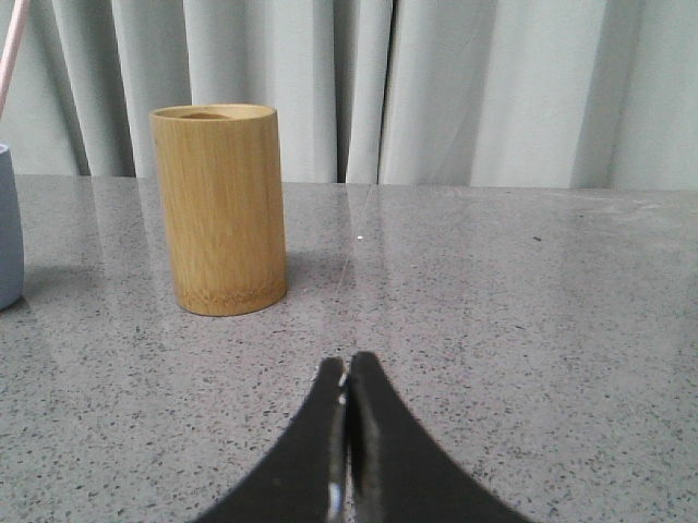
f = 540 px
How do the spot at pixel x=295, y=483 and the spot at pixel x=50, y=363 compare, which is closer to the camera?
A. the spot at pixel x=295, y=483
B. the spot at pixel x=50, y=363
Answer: A.
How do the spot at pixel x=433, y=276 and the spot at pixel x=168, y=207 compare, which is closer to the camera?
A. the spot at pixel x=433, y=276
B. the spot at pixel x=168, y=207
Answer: B.
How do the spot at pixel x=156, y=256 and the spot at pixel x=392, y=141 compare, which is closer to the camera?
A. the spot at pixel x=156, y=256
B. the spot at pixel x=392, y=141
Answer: A.
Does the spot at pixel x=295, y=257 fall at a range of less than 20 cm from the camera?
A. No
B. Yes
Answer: A.
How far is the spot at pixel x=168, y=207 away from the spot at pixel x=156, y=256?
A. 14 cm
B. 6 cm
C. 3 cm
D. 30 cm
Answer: A.
